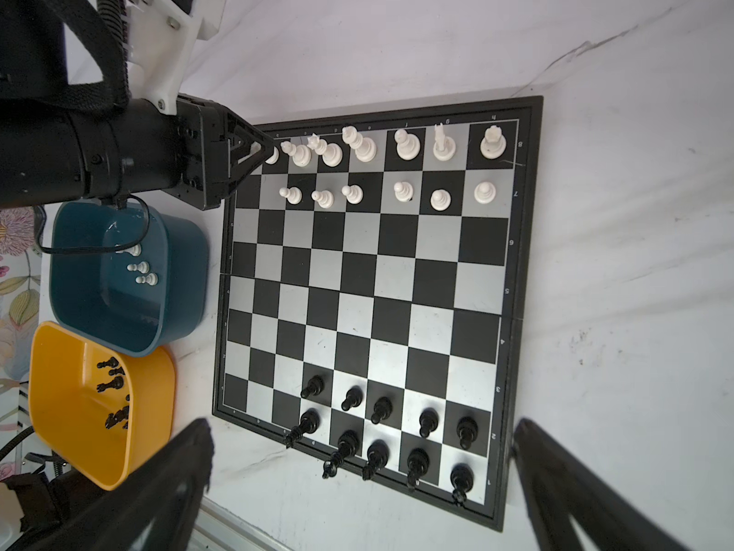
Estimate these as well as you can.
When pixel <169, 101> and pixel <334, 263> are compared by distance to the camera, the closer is pixel <169, 101>.
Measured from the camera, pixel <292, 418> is 32.6 cm away.
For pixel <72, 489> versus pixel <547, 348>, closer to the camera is pixel <547, 348>.
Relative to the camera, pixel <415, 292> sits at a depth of 27.1 cm.
